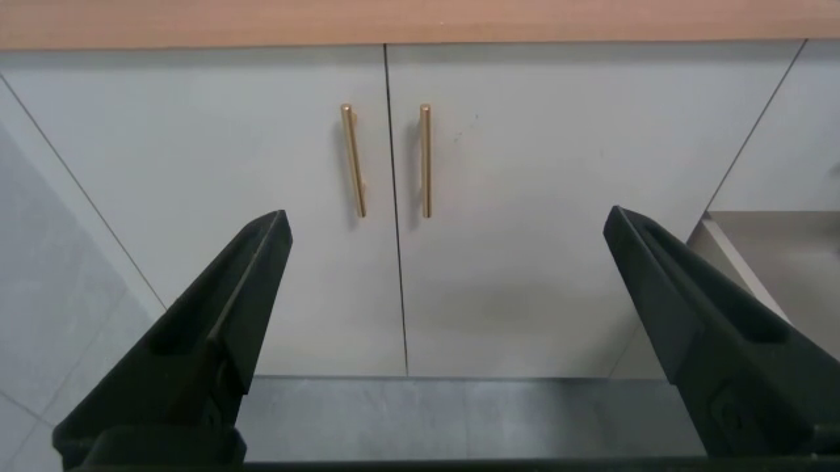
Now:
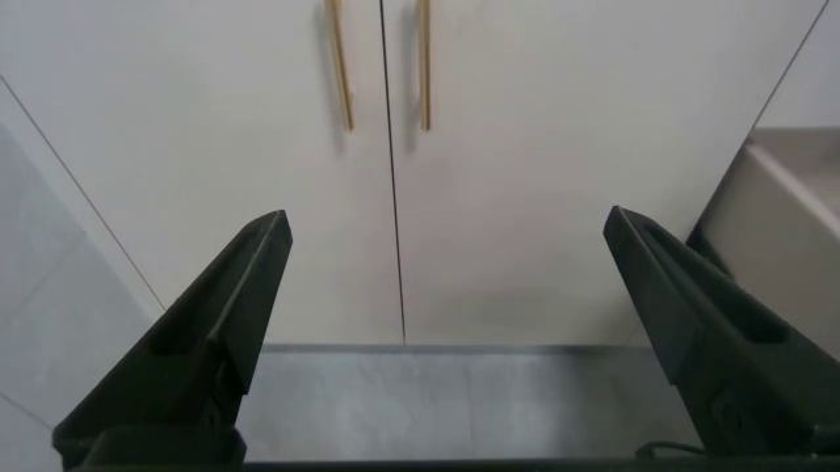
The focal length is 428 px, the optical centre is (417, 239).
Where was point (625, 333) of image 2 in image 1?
[609, 365]
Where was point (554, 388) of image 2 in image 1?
[544, 414]
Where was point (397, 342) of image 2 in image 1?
[399, 373]
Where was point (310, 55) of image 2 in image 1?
[329, 158]
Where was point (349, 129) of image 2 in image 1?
[362, 215]
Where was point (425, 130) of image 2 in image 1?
[426, 217]
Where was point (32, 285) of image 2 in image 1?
[86, 339]
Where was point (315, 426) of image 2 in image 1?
[326, 449]
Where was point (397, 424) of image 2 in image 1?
[400, 447]
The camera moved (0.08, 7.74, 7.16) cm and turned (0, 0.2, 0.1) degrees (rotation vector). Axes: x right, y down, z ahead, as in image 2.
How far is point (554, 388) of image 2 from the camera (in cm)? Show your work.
In image 1: (544, 414)
Lens distortion: small
With the camera's turn undone = (544, 414) rotated by (0, -0.2, -0.1) degrees = (543, 414)
Parallax in y = 414 - 388 = 26 px
Pixels from centre = 414 - 239 = 175 px
Depth = (focal length * move down - pixels from centre * move ahead) / parallax = (428 * 7.74 - 175 * 7.16) / 26 = (3312.72 - 1253) / 26 = 2059.72 / 26 = 79.2 cm
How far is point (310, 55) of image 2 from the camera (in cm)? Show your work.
In image 1: (329, 158)
Lens distortion: small
With the camera's turn undone = (329, 158) rotated by (0, -0.2, -0.1) degrees = (327, 158)
Parallax in y = 158 - 55 = 103 px
Pixels from centre = 158 - 239 = -81 px
Depth = (focal length * move down - pixels from centre * move ahead) / parallax = (428 * 7.74 - (-81) * 7.16) / 103 = (3312.72 - (-579.96)) / 103 = 3892.68 / 103 = 37.8 cm
